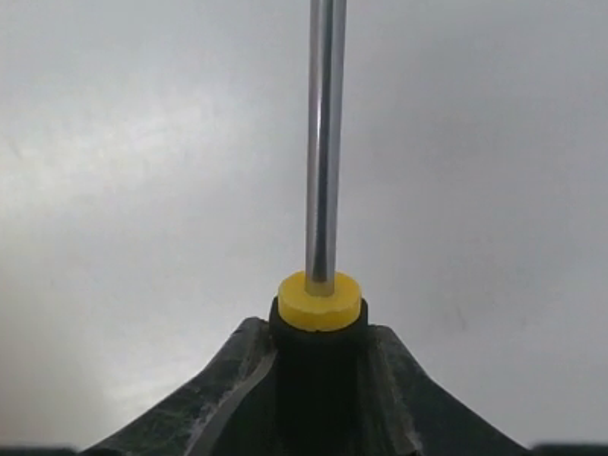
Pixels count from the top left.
(1) What's the distance to the surface at [523, 161] from the camera position, in centimeters?
Solution: 36.2
(2) What's the distance to the surface at [551, 266] from the camera position, in centimeters?
Solution: 37.2
(3) What's the distance to the surface at [3, 228] from the camera position, in centimeters?
Solution: 36.3
(4) What's the distance to the surface at [605, 399] from the camera position, in centimeters?
Solution: 38.7
(5) What's the distance to the surface at [14, 99] from the camera position, in centimeters?
Solution: 35.1
